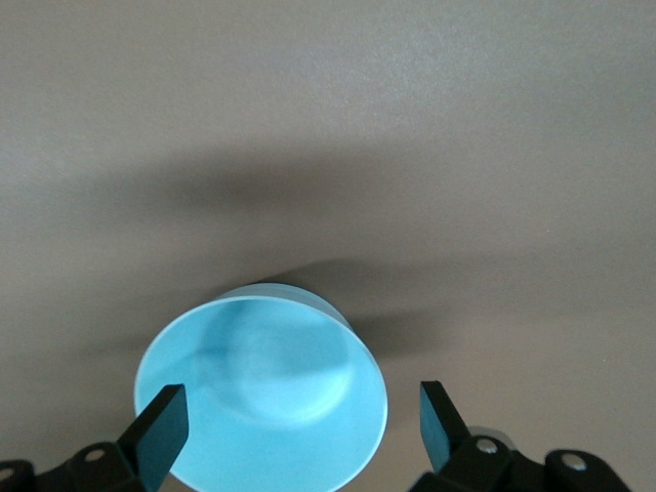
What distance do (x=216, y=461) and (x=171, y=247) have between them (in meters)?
0.121

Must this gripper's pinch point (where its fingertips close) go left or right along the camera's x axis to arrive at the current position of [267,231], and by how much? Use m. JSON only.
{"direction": "left", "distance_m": 0.023}

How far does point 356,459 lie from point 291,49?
0.668 feet

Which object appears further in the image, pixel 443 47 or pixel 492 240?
pixel 492 240

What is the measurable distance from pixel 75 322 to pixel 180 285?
0.069 metres

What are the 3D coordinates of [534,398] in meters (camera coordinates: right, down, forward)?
(0.124, 0.092, 0.239)

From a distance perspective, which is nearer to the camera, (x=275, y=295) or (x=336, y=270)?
(x=275, y=295)

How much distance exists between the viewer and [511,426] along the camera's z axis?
0.245m

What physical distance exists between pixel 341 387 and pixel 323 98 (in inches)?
6.21

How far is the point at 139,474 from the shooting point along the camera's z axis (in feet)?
0.368

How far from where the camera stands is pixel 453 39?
185 millimetres

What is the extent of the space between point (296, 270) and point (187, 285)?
0.062 meters

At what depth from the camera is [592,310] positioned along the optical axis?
0.222m

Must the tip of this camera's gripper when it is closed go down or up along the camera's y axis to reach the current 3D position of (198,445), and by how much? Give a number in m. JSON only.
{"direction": "down", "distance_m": 0.050}

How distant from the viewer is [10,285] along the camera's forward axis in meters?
0.222

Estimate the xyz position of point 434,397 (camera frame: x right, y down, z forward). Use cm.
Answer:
(3.5, 5.1, 13.4)

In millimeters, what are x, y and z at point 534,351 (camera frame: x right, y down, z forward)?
(119, 60, 230)

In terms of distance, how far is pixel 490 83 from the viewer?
190 millimetres

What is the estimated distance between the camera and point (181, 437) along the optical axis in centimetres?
14.5

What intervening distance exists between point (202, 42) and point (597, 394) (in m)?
0.294

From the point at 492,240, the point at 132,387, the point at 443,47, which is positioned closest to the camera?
the point at 443,47

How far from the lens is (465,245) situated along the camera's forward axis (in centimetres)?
21.3

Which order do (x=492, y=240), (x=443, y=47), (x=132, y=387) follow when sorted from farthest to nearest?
1. (x=132, y=387)
2. (x=492, y=240)
3. (x=443, y=47)

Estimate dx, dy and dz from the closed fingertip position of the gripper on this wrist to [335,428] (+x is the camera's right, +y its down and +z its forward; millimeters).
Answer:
(14, 43, 59)

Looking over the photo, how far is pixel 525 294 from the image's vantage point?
0.220 metres

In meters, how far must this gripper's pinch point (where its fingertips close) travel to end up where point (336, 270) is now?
0.073

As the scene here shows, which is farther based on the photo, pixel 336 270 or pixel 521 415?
pixel 521 415
